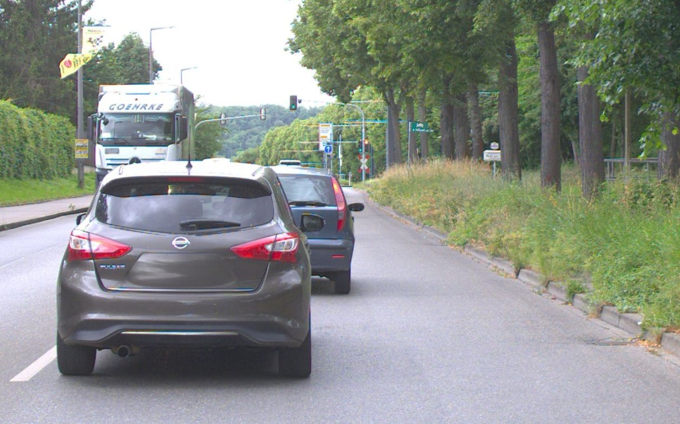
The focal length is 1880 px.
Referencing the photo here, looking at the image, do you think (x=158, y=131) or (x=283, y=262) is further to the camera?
(x=158, y=131)

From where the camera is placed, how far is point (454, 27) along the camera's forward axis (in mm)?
49612

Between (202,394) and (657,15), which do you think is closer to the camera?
(202,394)

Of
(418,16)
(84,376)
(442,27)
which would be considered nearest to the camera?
(84,376)

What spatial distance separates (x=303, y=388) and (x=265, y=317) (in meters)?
0.79

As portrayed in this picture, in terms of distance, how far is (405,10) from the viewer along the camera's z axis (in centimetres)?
5502

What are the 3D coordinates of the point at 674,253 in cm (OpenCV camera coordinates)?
(322, 40, 1813)

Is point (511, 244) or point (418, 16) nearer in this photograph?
point (511, 244)

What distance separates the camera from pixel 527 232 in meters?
28.4

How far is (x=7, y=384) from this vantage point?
12.9 m

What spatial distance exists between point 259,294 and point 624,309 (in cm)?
725

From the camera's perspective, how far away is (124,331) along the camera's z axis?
12.3m

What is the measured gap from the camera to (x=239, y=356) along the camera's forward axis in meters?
13.1

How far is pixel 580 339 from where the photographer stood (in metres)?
16.9

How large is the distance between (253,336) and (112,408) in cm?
108

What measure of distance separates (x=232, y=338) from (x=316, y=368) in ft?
2.51

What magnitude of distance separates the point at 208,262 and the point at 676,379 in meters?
3.71

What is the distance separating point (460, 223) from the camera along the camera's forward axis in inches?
1552

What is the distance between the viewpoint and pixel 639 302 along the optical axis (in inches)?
735

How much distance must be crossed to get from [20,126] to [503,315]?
186 ft

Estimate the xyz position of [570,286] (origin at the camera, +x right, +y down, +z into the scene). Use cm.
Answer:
(275, 88, 2246)

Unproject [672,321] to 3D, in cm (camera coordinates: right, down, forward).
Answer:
(287, 94, 1626)

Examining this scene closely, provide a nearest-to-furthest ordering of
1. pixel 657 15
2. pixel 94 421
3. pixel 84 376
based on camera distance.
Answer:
pixel 94 421 → pixel 84 376 → pixel 657 15
